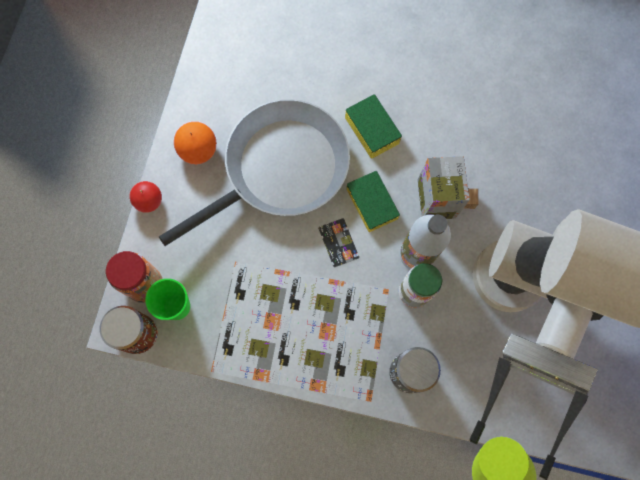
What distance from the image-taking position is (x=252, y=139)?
1.28m

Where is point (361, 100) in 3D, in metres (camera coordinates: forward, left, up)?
(1.311, -0.085, 0.285)

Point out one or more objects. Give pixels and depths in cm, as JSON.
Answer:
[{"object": "jar", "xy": [131, 275], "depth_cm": 108.0}, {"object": "pan", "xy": [279, 162], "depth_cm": 127.0}]

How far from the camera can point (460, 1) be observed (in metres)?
1.37

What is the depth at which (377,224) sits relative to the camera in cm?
121.5

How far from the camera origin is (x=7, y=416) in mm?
1890

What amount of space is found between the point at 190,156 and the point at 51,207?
1042 mm

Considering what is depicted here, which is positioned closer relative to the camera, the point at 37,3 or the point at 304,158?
the point at 304,158

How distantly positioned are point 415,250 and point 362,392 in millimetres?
280

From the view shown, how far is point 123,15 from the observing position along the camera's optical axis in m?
2.23

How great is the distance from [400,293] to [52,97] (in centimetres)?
153.6

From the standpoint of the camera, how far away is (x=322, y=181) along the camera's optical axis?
1.26 metres

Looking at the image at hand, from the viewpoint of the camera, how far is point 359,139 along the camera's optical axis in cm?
128.0

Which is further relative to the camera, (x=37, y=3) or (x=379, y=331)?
(x=37, y=3)

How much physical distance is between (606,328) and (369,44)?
0.73 m

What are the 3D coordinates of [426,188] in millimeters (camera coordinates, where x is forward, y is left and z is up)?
(1184, -197, 95)

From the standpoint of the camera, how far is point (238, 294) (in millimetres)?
1206
